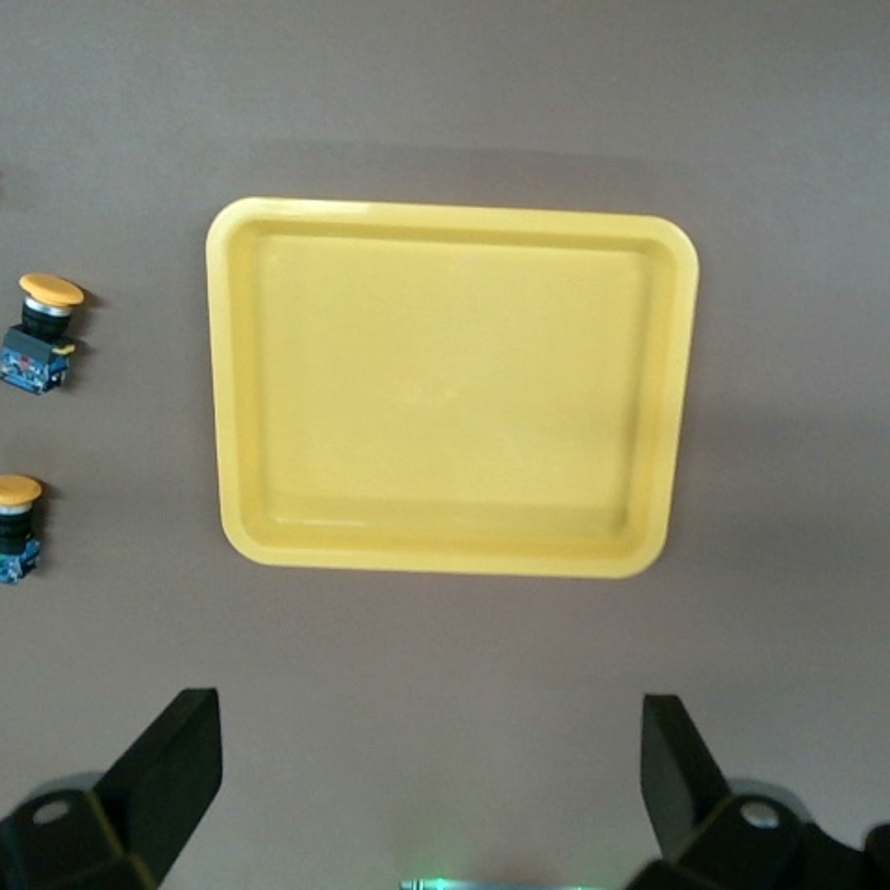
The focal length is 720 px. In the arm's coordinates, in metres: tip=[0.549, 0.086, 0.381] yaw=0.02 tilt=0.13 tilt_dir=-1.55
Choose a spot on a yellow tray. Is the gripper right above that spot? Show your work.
Yellow tray: pixel (451, 381)
Where the gripper would land: (466, 399)
Gap right in the picture ≈ -0.011 m
Gap up in the picture ≈ 0.014 m
Picture right, in the arm's axes = (cos(yaw), sin(yaw)) = (cos(0.02), sin(0.02)) = (1.000, 0.020)
Picture up, in the arm's axes = (-sin(yaw), cos(yaw)) = (-0.020, 1.000)
Move = gap right * picture right + gap up * picture up = -0.011 * (1.000, 0.020) + 0.014 * (-0.020, 1.000) = (-0.011, 0.014) m
New position = tip + move = (0.549, 0.086) + (-0.011, 0.014) = (0.538, 0.100) m
Length of the move = sqrt((-0.011)^2 + 0.014^2) = 0.018 m
Lined up (within 0.02 m)? 0.018 < 0.02, so yes
